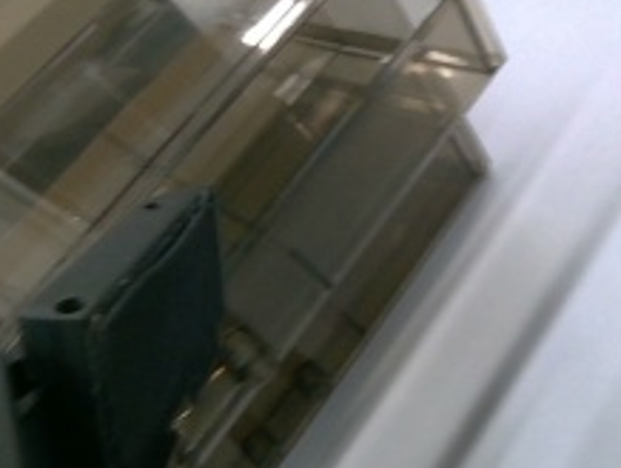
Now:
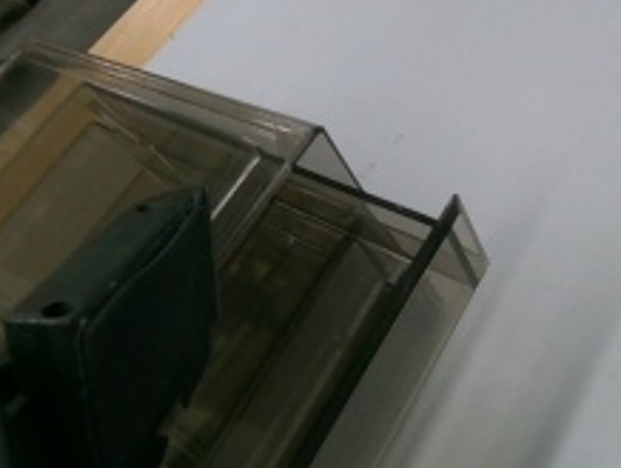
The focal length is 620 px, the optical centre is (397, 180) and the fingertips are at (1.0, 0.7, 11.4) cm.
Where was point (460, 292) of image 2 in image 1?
[470, 82]
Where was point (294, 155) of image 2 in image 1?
out of view
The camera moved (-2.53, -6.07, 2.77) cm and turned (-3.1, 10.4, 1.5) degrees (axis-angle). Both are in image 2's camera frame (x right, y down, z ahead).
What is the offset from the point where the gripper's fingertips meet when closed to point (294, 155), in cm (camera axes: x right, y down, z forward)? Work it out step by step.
Same point in image 1: out of view, so can't triangulate
Depth ≈ 13.7 cm
Right of the camera = (x − centre x) × depth / focal length = (294 − 397) × 13.7 / 620 = -2.3 cm
Down from the camera = (y − centre y) × depth / focal length = (155 − 180) × 13.7 / 620 = -0.6 cm
From the fingertips = (right, down, depth) − fingertips = (-2.3, -0.6, 13.7) − (1.0, 0.7, 11.4) = (-3.3, -1.3, 2.3) cm
Between the fingers? no
